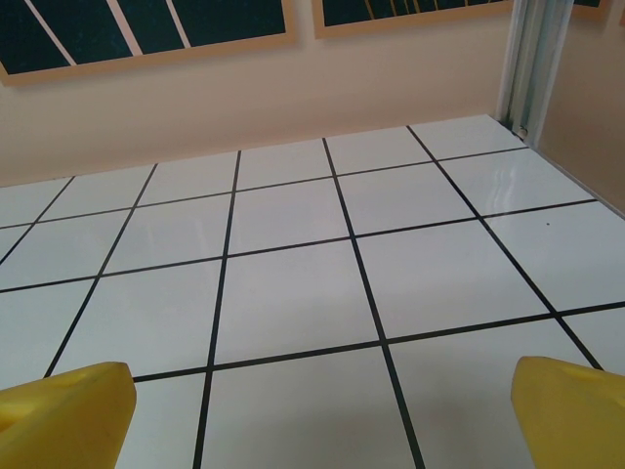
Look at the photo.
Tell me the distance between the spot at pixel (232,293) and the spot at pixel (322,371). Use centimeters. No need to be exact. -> 9 cm
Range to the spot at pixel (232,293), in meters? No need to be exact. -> 0.26 m
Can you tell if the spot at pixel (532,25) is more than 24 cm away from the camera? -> yes
